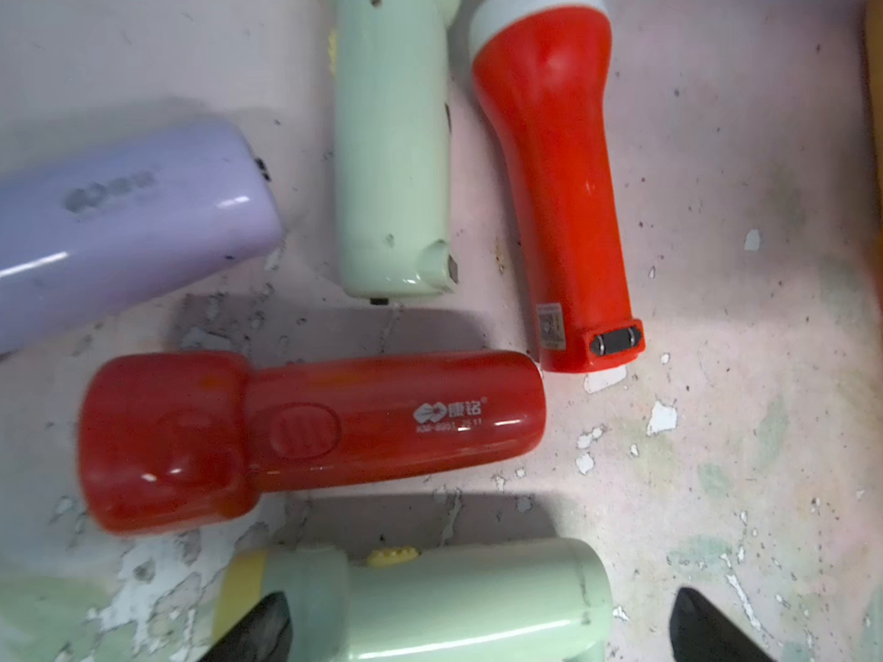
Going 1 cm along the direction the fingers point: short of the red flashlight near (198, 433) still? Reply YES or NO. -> YES
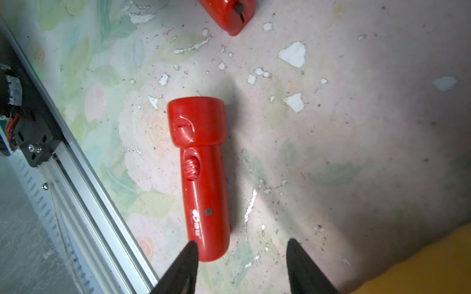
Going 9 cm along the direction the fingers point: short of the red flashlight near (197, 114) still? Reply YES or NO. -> NO
